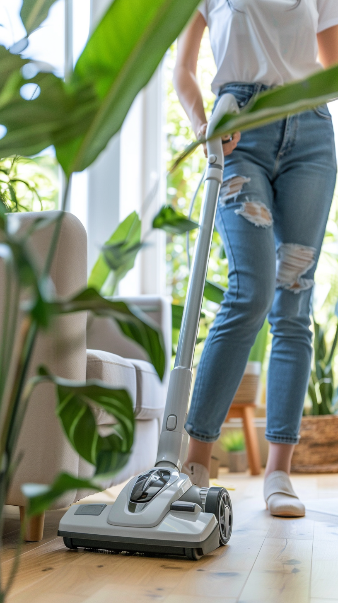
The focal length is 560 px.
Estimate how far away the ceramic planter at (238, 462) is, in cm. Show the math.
Endpoints: (237, 450), (237, 472)
Real size ≈ 9.5 cm
Size in the image = 472 − 450 = 22 px
Distance = focal length × real size ÷ size in the image = 560 × 9.5 ÷ 22 = 241.8 cm
